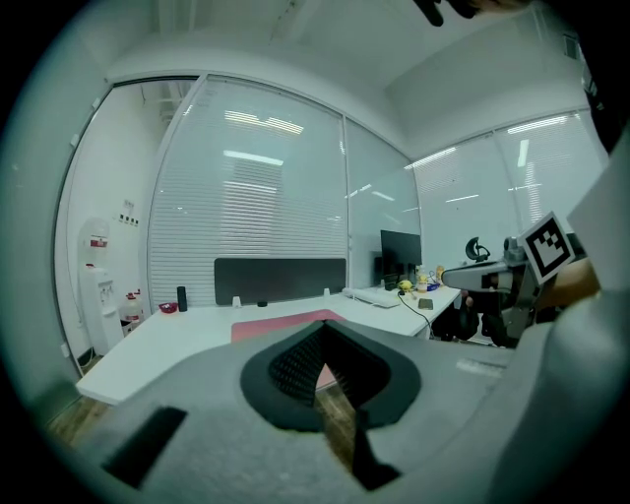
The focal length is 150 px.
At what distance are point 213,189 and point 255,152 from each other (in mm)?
340

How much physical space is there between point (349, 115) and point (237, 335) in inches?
72.43

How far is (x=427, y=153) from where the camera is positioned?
60.21 inches

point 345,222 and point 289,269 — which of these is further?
point 345,222

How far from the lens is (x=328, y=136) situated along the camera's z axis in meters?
1.029

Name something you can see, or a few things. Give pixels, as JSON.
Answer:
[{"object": "mat", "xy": [281, 324]}]

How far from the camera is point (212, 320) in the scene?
502 millimetres

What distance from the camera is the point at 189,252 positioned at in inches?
23.56

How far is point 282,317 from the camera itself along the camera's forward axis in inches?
23.57

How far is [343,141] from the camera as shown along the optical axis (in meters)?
1.104

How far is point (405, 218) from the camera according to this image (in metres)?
1.506

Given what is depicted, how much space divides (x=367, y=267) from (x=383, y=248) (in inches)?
8.49

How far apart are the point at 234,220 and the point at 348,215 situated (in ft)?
2.532

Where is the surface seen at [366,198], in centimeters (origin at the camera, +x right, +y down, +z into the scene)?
(40.7, -43.8, 119.9)

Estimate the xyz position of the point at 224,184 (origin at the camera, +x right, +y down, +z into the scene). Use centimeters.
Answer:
(-50.4, -35.1, 68.6)

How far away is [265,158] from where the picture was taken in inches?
31.18

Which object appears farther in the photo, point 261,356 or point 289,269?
point 289,269

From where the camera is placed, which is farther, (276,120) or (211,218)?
(276,120)
